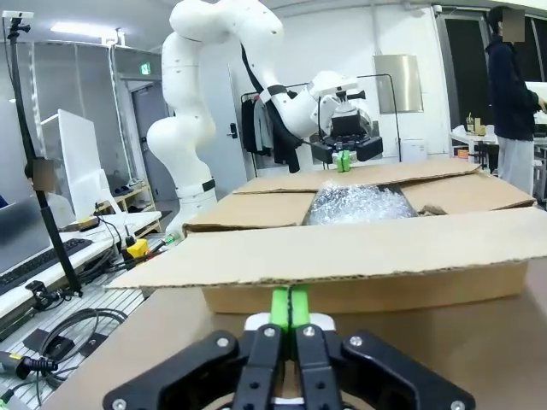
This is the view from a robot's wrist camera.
Input: Work out whether point (x=197, y=30) or point (x=376, y=87) is the more distant one.
A) point (x=376, y=87)
B) point (x=197, y=30)
Output: A
Input: Please tell me whether point (x=381, y=327) or point (x=77, y=38) is farther from the camera.
A) point (x=77, y=38)
B) point (x=381, y=327)
Output: A
Input: I'd like the distance from the camera to point (x=44, y=394).
A) 0.35 m
B) 0.76 m
Output: A
Input: Report the depth value at point (x=457, y=71).
A) 1.00 m
B) 3.36 m
C) 6.16 m
D) 1.83 m
Output: B
Input: depth of point (x=335, y=60)
A) 8.06 m
B) 38.66 m
C) 3.68 m
D) 17.66 m
Output: C
Input: Measure the straight-line distance from point (x=77, y=38) to point (x=197, y=30).
A) 5.66 m
B) 3.17 m
C) 1.77 m
D) 0.99 m
Output: B
